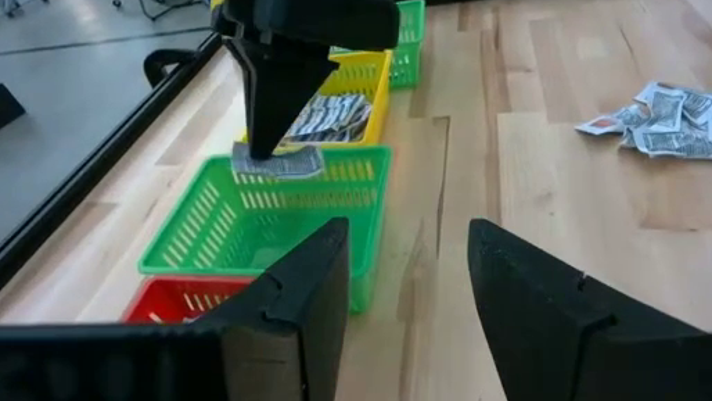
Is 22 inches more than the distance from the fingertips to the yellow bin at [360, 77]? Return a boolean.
true
